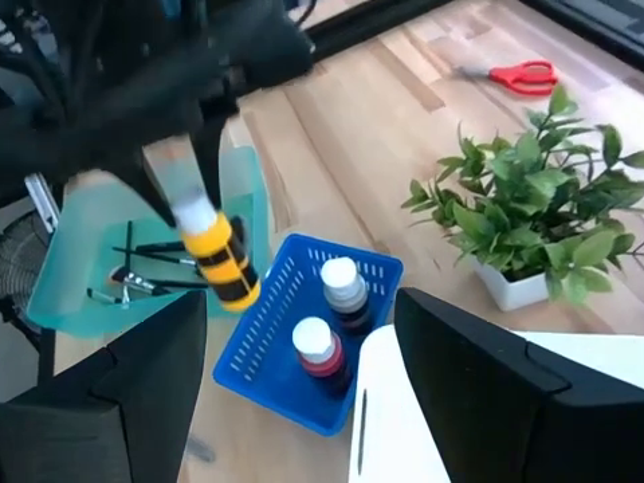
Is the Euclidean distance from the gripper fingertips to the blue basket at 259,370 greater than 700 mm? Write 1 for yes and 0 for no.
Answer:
0
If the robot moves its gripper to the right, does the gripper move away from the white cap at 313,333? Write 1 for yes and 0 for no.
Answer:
0
